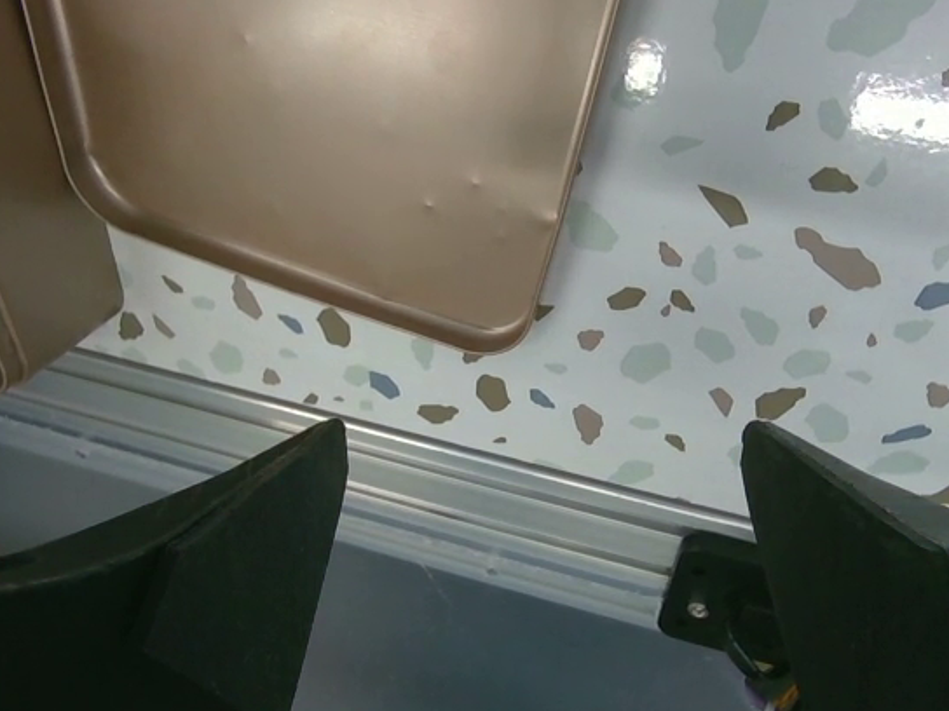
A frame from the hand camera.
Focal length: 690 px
What is the fingertip distance to the lid at (335, 114)?
1. 0.578 metres
2. 0.142 metres
3. 0.286 metres
2
